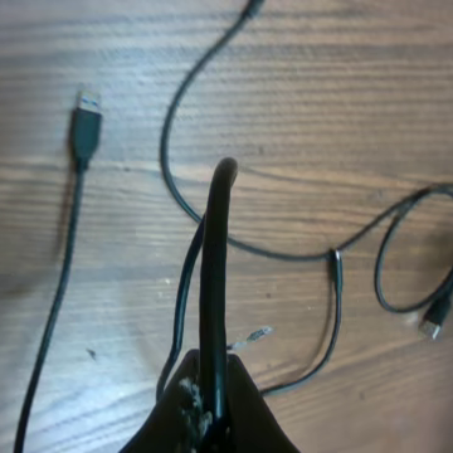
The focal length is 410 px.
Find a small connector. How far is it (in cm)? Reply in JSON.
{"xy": [430, 326], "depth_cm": 40.0}
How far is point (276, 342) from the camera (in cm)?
34.4
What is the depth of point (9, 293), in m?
0.258
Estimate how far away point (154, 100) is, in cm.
26.2
